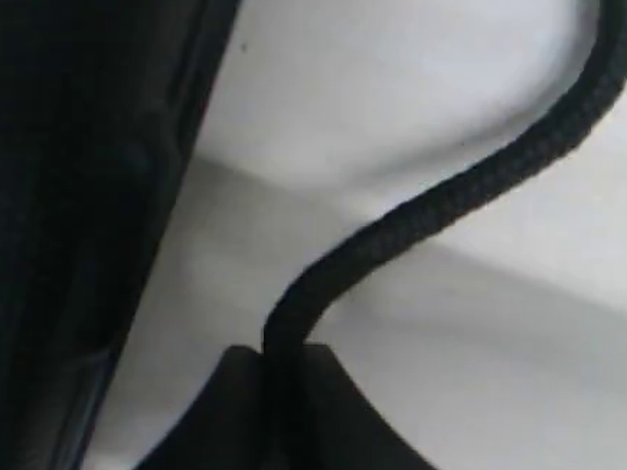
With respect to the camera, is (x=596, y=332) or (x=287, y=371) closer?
(x=287, y=371)

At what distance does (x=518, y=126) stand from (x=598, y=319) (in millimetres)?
41

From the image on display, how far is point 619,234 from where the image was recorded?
0.434 feet

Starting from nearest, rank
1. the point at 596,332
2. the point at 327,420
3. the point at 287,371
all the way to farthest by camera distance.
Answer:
the point at 327,420
the point at 287,371
the point at 596,332

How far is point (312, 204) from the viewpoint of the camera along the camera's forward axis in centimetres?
13.1

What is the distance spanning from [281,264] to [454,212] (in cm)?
3.4

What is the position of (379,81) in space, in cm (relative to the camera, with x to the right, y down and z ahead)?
(1.1, -2.6, 12.2)

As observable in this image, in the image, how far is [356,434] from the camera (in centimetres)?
8.7

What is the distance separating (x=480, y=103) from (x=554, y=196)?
0.02 meters

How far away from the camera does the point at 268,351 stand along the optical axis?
0.12m

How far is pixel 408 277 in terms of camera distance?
0.446ft

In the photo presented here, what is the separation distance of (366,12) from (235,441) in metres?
0.07

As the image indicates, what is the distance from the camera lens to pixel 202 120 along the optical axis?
0.12 meters

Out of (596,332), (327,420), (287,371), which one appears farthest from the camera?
(596,332)

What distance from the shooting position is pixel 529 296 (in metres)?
0.14

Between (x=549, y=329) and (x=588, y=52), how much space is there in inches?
2.02

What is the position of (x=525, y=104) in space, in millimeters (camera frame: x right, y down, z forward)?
(36, -22, 124)

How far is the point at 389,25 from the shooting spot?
119 millimetres

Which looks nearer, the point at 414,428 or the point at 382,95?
the point at 382,95

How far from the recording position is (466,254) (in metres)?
0.13

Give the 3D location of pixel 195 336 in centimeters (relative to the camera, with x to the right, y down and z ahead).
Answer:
(-2.4, 2.0, 14.1)
